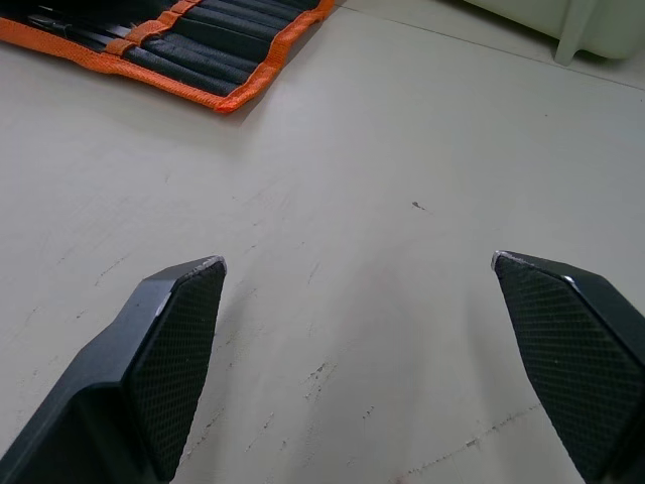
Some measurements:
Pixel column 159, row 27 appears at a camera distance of 20 cm.
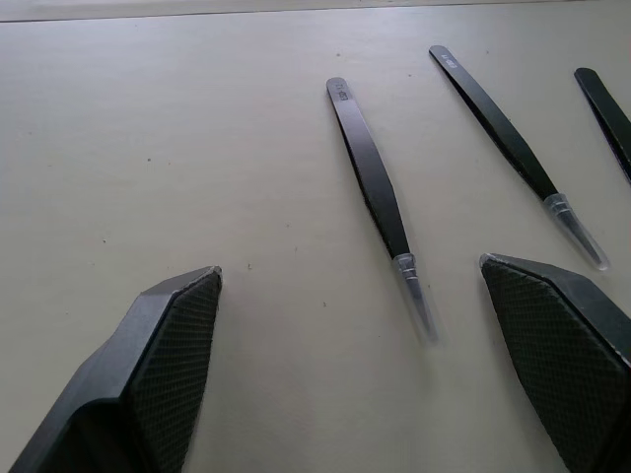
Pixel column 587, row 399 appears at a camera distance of 6 cm.
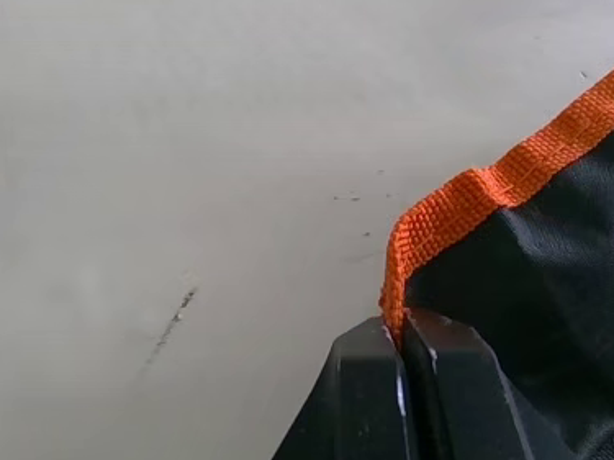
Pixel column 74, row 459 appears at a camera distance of 10 cm.
